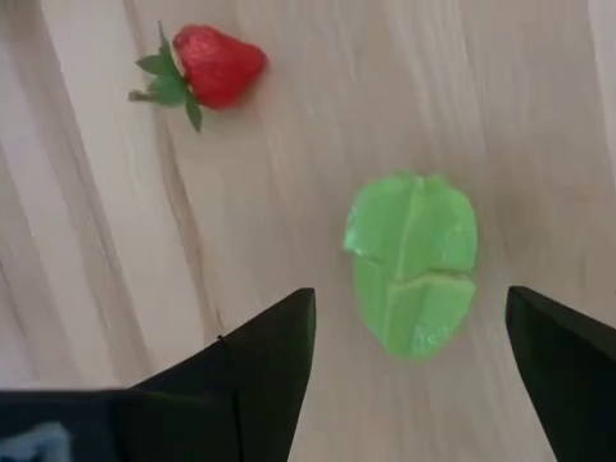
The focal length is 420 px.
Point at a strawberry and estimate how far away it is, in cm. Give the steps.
Location: (223, 63)
Endpoints: (183, 104), (216, 30)
Size in pixels = √((216 - 183)² + (104 - 30)²) = 81 px
Physical size ≈ 3.2 cm
Depth = focal length · physical size / size in pixels = 420 · 3.2 / 81 = 16.6 cm
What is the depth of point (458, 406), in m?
0.194
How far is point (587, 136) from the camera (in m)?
0.166
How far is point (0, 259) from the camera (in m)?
0.222
